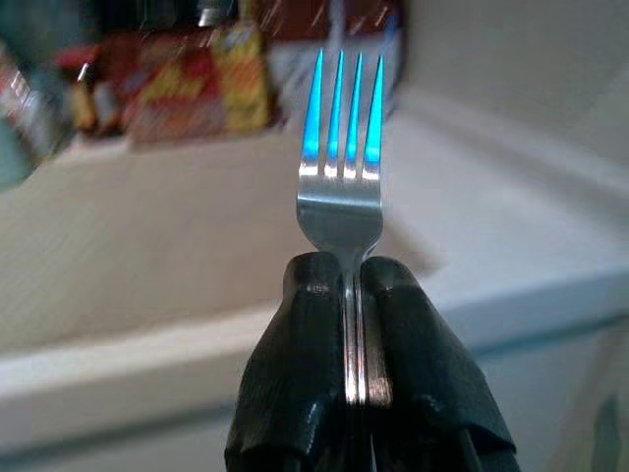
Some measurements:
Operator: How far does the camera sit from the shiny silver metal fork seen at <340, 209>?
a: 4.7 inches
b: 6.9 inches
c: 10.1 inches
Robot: a
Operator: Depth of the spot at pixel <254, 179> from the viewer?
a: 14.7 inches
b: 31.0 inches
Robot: a
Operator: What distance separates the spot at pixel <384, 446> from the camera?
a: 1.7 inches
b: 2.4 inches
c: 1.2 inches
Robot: b
